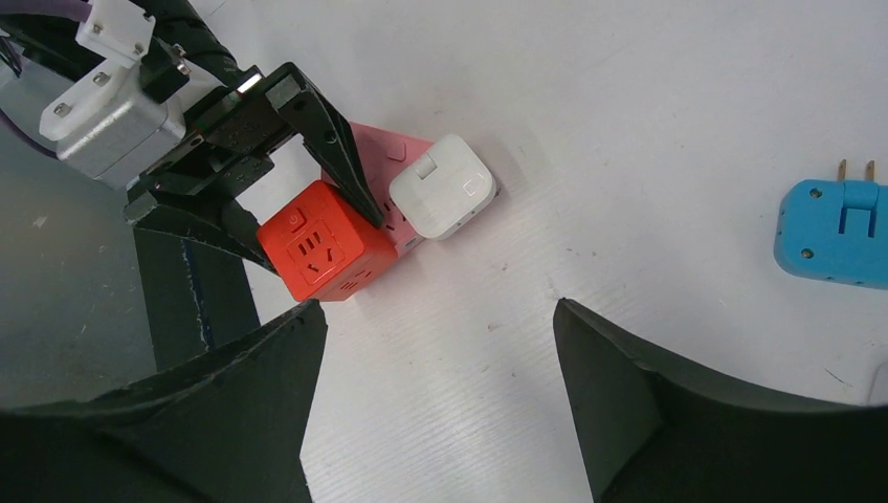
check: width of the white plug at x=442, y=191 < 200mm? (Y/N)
Y
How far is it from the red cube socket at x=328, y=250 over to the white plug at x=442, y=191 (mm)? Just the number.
86
